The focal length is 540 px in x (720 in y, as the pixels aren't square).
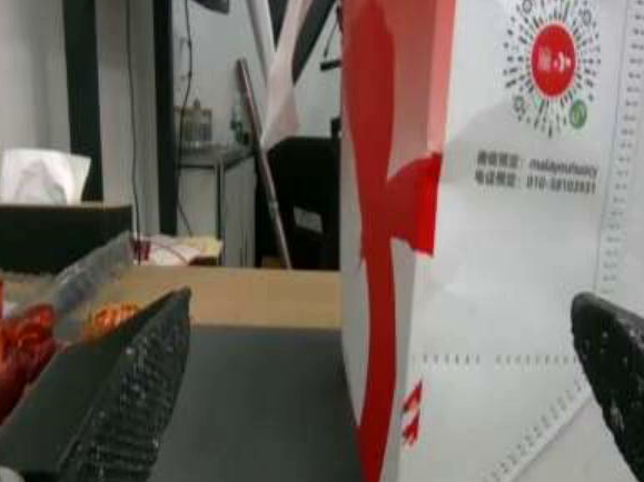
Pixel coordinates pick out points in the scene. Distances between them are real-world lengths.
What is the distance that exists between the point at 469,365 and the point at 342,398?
0.24 metres

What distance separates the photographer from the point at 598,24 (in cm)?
22.3

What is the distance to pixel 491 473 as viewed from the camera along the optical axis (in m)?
0.24

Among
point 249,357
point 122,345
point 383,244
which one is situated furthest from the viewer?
point 249,357

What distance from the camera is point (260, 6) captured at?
51.20 inches

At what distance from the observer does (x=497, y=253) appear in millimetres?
230

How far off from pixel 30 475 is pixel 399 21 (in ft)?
0.70

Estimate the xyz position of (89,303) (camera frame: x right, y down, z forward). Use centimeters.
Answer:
(-27.8, 5.7, 65.4)

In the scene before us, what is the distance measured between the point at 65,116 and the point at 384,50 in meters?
0.96

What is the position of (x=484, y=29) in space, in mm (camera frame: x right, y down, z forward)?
(65, -63, 219)

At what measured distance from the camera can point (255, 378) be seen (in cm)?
49.7

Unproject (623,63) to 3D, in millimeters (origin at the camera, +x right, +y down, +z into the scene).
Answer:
(126, -55, 225)

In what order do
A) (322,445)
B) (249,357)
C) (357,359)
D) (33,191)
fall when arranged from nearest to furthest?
(357,359) → (322,445) → (249,357) → (33,191)

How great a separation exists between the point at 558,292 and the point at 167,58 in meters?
1.40

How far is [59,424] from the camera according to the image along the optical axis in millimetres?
91

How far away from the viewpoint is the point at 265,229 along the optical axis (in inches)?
114.31

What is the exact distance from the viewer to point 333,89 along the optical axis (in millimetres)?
2755

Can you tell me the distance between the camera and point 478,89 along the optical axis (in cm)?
22.1

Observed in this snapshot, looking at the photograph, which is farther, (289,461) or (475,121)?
(289,461)

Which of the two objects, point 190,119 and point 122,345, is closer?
point 122,345

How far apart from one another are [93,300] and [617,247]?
1.973ft

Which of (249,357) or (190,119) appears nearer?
(249,357)

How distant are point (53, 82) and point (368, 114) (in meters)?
0.91
